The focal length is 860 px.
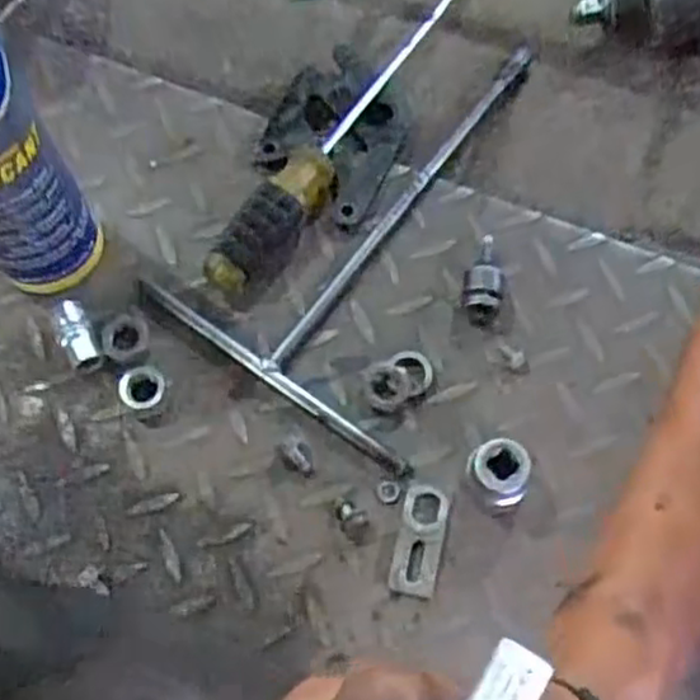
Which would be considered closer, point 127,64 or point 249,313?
point 249,313

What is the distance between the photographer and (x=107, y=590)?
0.46 m

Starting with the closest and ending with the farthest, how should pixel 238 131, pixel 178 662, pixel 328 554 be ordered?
1. pixel 178 662
2. pixel 328 554
3. pixel 238 131

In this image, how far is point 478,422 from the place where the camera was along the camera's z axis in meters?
0.49

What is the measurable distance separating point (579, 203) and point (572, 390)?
132 millimetres

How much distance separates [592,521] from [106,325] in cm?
30.2

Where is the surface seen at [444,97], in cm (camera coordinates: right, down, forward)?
(6.4, -17.0, 58.7)

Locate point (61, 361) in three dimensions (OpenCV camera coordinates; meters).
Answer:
(-0.168, 0.007, 0.509)

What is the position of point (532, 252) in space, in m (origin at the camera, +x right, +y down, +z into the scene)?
(0.114, -0.061, 0.533)

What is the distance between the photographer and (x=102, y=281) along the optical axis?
52.0 cm

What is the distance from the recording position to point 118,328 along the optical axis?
510 mm

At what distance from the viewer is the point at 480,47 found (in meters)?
0.60

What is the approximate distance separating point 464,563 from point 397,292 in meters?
0.17

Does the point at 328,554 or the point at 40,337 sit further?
the point at 40,337

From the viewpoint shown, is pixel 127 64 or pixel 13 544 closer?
pixel 13 544

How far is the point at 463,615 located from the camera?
456mm

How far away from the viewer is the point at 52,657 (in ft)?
1.06

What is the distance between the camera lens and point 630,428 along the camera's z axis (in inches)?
19.31

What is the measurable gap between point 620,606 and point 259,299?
1.011 feet

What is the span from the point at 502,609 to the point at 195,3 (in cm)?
44.4

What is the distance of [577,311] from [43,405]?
32.0 centimetres

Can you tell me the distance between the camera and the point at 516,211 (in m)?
0.55

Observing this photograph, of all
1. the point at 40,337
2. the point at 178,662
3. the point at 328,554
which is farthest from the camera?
the point at 40,337
